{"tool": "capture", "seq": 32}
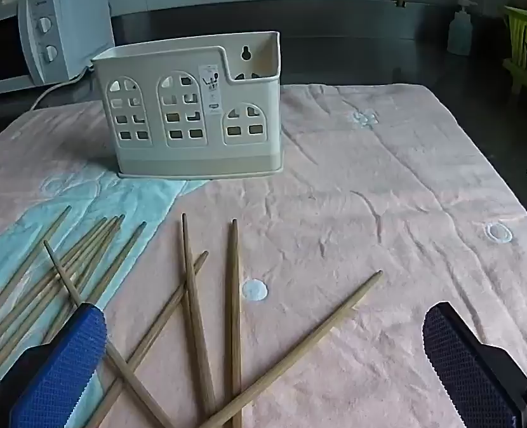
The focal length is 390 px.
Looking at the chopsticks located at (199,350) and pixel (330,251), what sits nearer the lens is the chopsticks located at (199,350).
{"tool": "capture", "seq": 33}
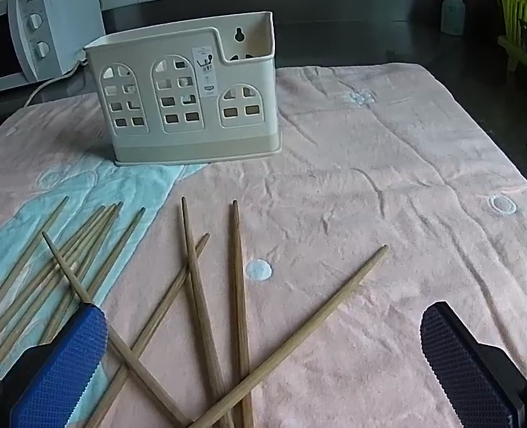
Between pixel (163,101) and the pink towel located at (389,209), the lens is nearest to the pink towel located at (389,209).
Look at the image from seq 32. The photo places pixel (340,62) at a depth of 83cm.
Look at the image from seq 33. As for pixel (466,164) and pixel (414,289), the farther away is pixel (466,164).
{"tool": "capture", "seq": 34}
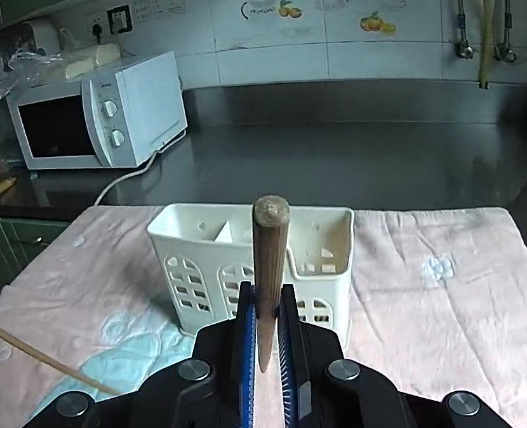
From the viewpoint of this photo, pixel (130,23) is 109cm away.
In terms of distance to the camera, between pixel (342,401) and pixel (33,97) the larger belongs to pixel (33,97).
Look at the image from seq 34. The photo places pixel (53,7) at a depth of 90cm.
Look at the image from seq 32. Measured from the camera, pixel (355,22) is 106cm away.
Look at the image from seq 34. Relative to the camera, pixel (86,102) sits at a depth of 84cm.
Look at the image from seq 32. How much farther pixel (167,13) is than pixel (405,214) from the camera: 71cm.
